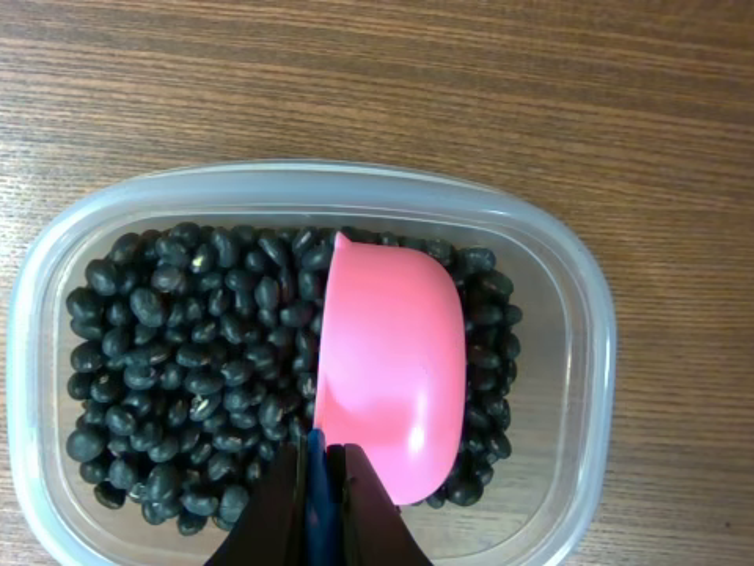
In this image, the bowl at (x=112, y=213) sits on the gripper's left.
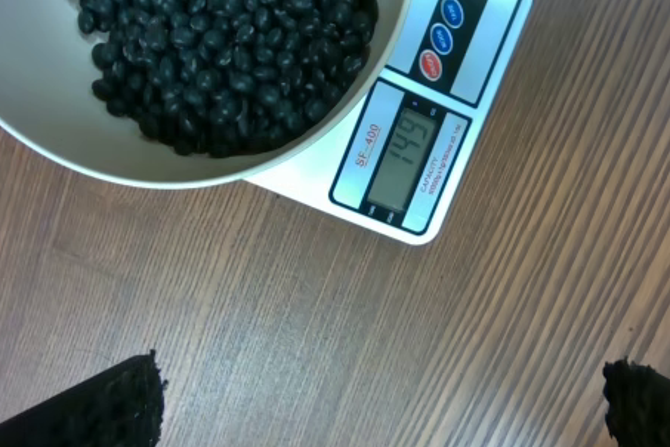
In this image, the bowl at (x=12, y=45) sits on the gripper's left.
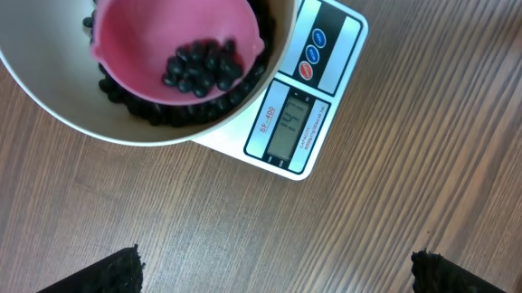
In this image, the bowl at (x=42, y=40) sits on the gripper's left.
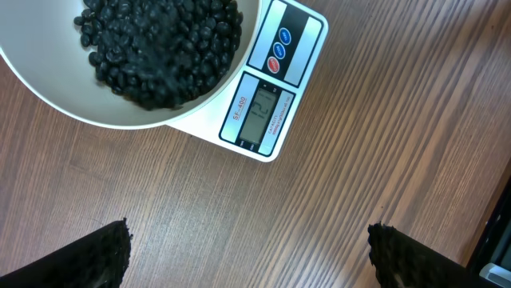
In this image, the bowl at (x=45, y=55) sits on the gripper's left.
